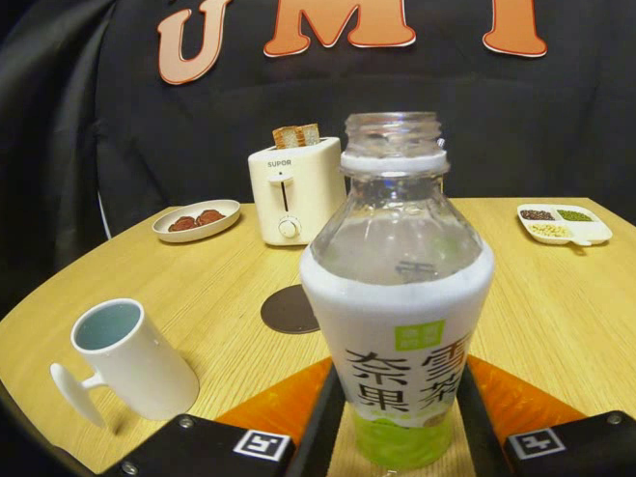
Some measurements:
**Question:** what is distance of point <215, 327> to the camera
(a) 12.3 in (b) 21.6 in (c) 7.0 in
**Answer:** a

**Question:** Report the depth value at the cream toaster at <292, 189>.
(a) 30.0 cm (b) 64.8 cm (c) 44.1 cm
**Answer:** c

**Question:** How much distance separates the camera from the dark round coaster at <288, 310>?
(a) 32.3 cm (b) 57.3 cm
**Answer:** a

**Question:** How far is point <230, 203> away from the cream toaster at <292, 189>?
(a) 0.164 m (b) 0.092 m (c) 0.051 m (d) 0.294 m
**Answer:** d

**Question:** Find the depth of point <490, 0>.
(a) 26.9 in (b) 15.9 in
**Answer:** b

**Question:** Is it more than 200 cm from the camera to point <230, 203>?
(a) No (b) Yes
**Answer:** a

